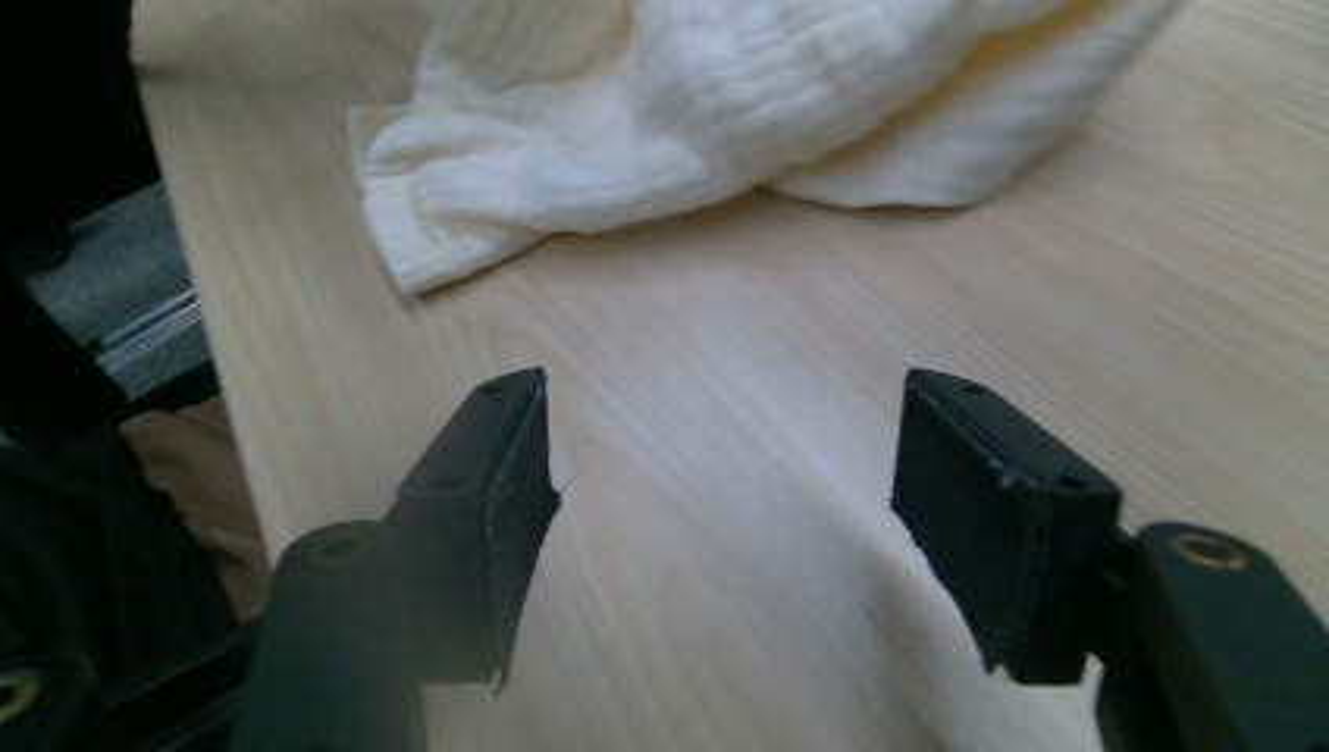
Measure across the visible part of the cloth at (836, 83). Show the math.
Actual span ≈ 21.4 cm
Endpoints: (369, 157), (1152, 34)
Span in the image = √((1152 - 369)² + (157 - 34)²) = 793 px
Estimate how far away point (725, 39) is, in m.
0.164
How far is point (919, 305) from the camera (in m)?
0.157
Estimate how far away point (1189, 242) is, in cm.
15.3
